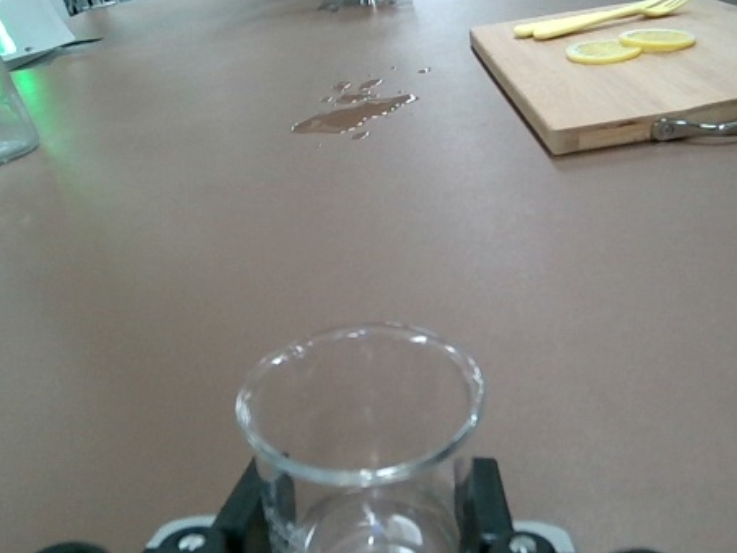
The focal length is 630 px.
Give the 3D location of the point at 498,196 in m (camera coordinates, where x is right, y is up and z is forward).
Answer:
(0.071, 0.043, 0.338)

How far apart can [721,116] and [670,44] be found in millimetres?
125

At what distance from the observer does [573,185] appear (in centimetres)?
33.4

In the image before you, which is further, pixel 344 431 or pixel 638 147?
pixel 638 147

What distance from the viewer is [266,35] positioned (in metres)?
0.89

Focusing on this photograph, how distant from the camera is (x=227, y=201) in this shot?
40.1cm

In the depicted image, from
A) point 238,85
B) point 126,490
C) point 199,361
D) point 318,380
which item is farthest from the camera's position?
point 238,85

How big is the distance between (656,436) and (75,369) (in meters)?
0.23

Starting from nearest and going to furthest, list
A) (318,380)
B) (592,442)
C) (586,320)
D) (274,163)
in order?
(318,380), (592,442), (586,320), (274,163)

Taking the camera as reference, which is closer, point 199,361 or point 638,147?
point 199,361

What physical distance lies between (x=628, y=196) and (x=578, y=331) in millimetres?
115

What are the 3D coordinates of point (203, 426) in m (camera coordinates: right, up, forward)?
(-0.058, -0.053, 0.228)

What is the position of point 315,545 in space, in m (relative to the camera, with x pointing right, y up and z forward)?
(-0.011, -0.058, 0.139)

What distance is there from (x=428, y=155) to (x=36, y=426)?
265 millimetres

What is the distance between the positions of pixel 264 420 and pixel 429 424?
0.04 metres

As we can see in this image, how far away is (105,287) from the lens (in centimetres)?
33.1

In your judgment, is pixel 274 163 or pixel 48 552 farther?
pixel 274 163

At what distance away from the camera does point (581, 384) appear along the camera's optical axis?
0.683ft

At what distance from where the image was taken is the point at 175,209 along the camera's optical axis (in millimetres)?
403

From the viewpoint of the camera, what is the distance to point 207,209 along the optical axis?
1.292ft

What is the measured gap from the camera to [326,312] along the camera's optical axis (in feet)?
0.90

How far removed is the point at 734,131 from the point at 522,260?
0.569ft

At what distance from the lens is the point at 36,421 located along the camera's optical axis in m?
0.25
